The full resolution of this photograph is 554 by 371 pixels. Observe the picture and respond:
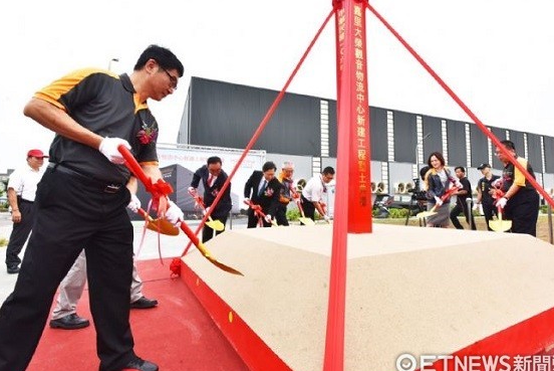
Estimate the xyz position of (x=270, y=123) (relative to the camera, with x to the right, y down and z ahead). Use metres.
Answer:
(-0.39, -3.72, 19.00)

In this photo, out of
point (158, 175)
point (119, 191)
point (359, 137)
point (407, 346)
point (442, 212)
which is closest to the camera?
point (407, 346)

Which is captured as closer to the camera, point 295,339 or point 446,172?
point 295,339

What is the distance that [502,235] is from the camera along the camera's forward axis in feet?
7.31

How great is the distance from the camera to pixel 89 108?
1405mm

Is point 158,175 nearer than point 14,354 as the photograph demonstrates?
No

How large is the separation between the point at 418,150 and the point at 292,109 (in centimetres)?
1057

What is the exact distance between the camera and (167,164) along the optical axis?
31.8 feet

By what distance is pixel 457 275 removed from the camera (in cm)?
161

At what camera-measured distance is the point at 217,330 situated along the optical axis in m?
2.05

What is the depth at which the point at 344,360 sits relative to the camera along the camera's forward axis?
3.57ft

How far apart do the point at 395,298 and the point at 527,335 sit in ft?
2.40

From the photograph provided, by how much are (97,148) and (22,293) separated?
2.04ft

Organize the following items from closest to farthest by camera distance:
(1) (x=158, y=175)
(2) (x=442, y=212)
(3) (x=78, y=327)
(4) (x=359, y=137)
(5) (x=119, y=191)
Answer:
(5) (x=119, y=191) → (1) (x=158, y=175) → (3) (x=78, y=327) → (4) (x=359, y=137) → (2) (x=442, y=212)

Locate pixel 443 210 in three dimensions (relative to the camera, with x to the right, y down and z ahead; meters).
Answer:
(2.69, 0.41, 5.15)

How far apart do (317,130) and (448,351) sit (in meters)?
20.1

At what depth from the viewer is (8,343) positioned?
122 cm

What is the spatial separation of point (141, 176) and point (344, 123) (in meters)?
0.93

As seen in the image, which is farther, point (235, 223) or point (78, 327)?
point (235, 223)

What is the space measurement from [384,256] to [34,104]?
1639mm

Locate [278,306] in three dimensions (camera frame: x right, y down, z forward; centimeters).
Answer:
(1, 57, 152)

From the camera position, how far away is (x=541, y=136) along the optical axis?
30512mm

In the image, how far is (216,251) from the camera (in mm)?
2908
